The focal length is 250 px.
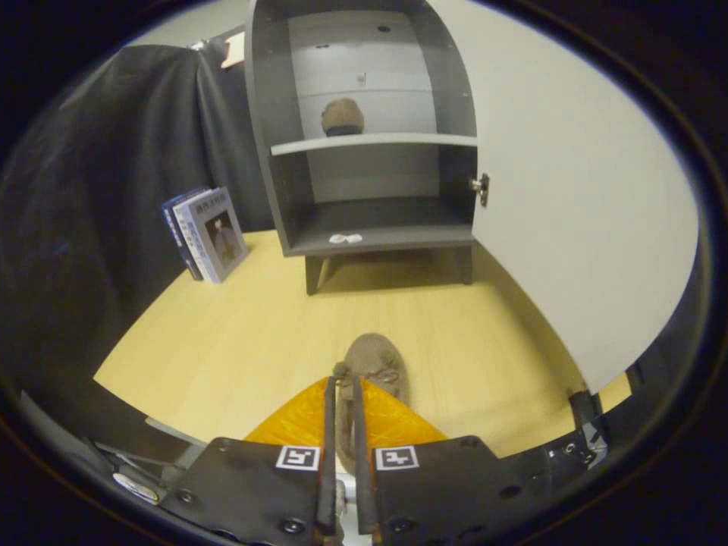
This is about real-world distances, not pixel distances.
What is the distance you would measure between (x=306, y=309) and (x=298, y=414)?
0.37m

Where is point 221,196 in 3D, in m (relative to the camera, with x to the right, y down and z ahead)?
(-0.356, -0.227, 0.530)

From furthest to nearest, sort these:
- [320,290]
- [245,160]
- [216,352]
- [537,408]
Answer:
[245,160] → [320,290] → [216,352] → [537,408]

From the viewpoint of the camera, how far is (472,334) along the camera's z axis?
37.1 centimetres

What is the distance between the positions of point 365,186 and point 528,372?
1.971ft

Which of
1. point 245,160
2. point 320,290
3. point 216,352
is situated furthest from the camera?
point 245,160

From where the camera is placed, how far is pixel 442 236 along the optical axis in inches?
16.58

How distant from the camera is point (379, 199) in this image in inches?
24.55

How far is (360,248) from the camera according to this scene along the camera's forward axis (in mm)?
413

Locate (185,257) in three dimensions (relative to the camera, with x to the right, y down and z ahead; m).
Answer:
(-0.460, -0.052, 0.524)

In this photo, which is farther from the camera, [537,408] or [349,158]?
[349,158]

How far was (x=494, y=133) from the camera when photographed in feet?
0.86

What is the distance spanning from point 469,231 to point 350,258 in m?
0.28

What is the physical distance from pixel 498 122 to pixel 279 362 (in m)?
0.52

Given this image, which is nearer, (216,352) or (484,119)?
(484,119)

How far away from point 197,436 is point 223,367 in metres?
0.15

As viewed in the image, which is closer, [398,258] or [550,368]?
[550,368]

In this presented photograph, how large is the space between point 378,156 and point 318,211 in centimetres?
22.4

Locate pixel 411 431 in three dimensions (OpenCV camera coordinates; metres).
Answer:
(0.021, 0.075, 0.082)

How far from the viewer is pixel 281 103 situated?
14.04 inches

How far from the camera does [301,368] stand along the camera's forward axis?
13.32 inches

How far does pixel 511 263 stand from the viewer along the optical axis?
30.3 cm

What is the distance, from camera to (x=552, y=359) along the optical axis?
294mm
